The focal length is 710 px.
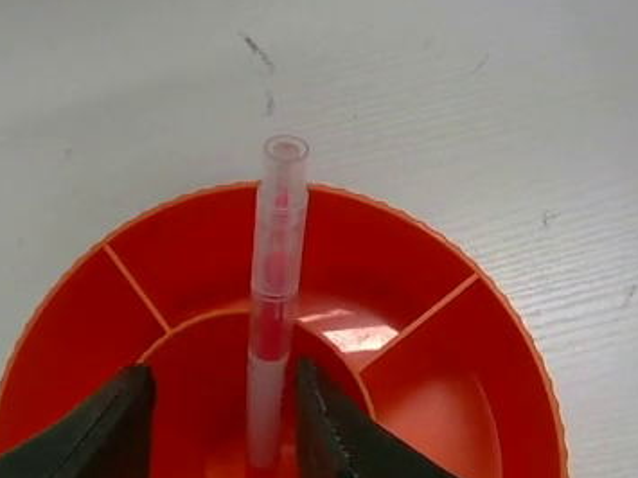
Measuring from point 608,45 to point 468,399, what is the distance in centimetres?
17.4

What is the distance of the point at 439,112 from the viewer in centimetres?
31.0

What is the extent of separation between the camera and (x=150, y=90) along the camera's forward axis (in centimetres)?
32.6

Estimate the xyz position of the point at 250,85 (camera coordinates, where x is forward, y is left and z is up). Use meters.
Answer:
(0.323, 0.031, 0.069)

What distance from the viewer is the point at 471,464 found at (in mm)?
218

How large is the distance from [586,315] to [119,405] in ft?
0.68

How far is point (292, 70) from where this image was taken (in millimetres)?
323

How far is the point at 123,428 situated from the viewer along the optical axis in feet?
0.39

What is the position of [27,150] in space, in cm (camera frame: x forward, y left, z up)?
(32.1, 13.5, 4.2)

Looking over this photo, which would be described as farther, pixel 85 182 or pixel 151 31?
pixel 151 31

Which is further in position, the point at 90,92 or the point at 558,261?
the point at 90,92

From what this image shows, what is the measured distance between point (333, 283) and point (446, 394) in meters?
0.05

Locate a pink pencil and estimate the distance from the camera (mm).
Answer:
(274, 335), 143 mm

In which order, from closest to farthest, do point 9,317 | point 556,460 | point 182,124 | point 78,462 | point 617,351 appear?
point 78,462 < point 556,460 < point 617,351 < point 9,317 < point 182,124

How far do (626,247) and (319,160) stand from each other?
0.411 feet

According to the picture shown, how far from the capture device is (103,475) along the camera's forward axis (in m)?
0.10

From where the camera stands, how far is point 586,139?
301 mm

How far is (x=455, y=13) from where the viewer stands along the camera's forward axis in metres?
0.33
